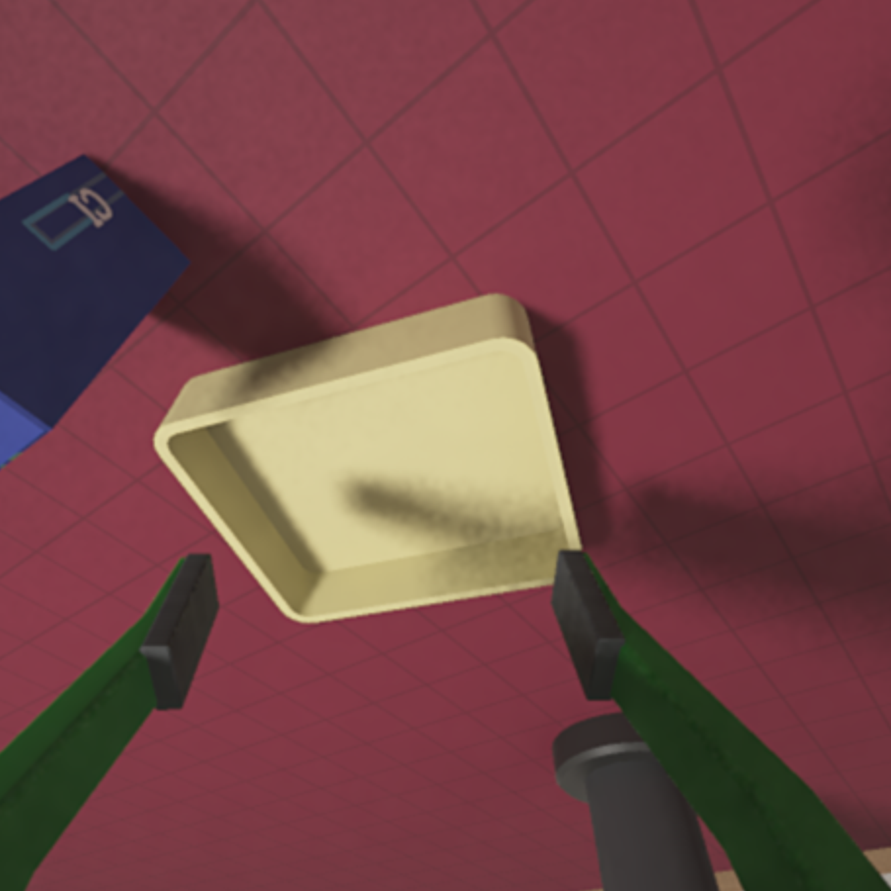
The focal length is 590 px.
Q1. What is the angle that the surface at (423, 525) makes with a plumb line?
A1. 90°.

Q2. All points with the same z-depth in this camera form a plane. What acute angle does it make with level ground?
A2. 40°.

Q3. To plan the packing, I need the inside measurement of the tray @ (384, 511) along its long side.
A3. 114 millimeters.

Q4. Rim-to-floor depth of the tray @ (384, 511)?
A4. 22 millimeters.

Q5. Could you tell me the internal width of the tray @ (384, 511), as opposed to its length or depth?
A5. 101 millimeters.

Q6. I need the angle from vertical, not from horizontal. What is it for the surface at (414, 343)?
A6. 0°.

